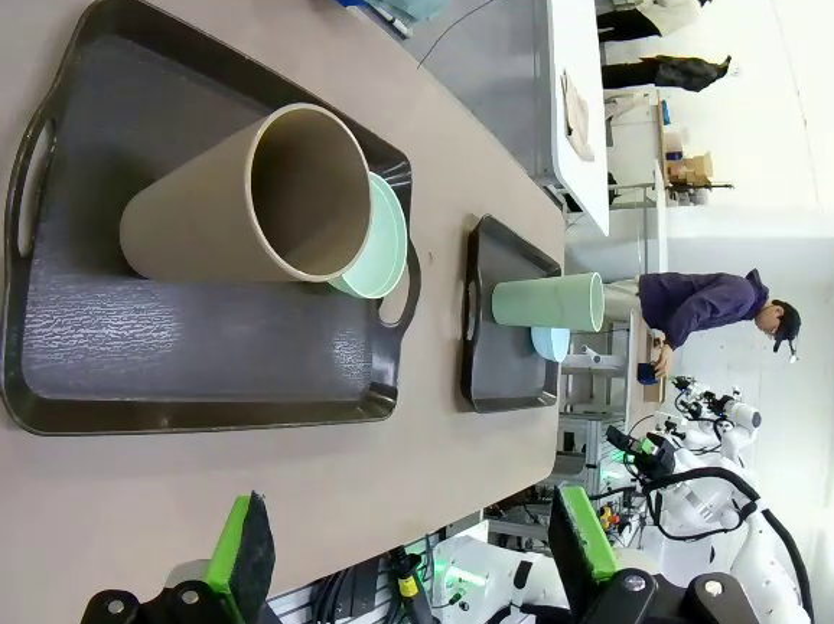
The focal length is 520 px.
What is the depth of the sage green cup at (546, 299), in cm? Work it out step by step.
Actual size ~ 7.0 cm
Endpoints: (546, 278), (546, 326)
Size in pixels = 326 - 278 = 48 px
Depth = focal length * actual size / size in pixels = 520 * 7.0 / 48 = 75.8 cm
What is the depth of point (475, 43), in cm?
187.5
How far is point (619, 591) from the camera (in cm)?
9.3
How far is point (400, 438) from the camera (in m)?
0.604
